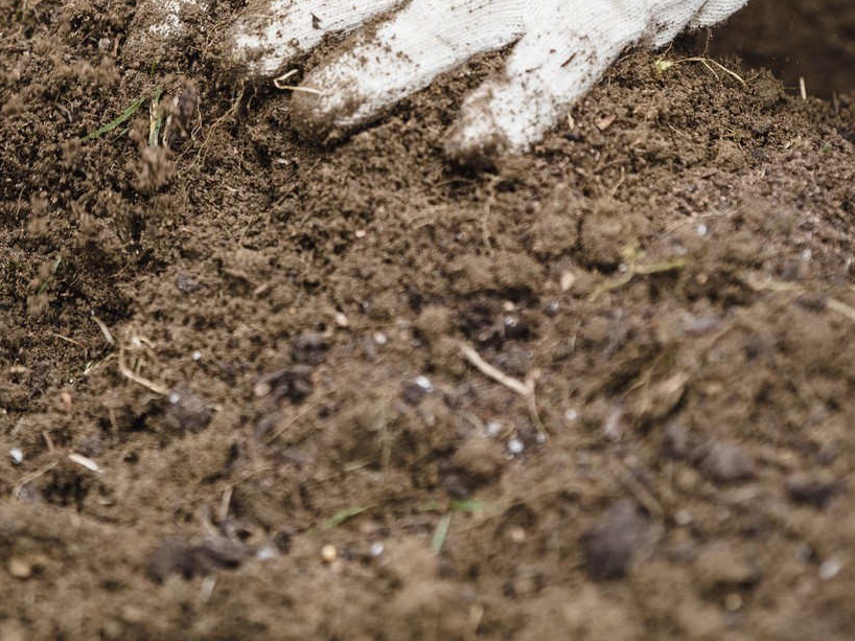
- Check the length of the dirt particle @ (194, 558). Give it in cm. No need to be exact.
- 2 cm.
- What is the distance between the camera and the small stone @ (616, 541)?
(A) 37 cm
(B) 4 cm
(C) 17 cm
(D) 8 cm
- C
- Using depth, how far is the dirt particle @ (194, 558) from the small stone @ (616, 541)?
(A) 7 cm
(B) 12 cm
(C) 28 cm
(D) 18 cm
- A
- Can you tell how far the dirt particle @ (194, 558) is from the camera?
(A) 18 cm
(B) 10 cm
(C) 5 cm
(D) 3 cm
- A
